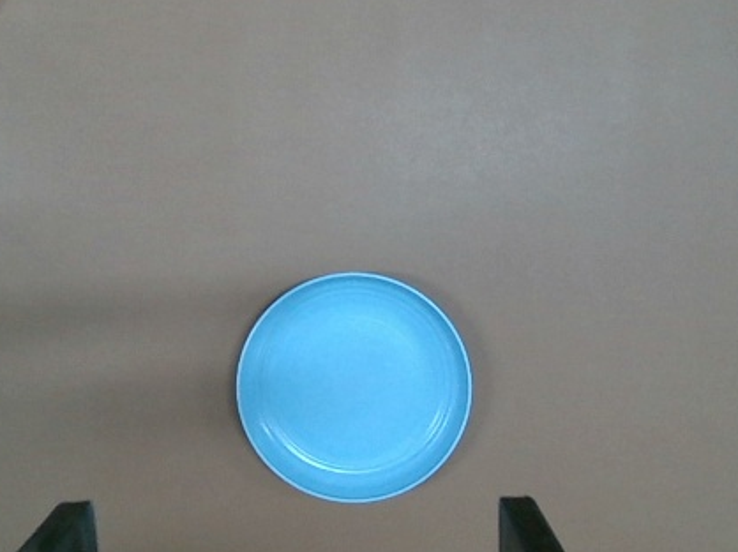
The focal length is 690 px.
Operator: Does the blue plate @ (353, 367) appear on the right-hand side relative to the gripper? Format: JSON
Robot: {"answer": true}
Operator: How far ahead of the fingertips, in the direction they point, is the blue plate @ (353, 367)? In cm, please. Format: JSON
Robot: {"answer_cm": 41.7}
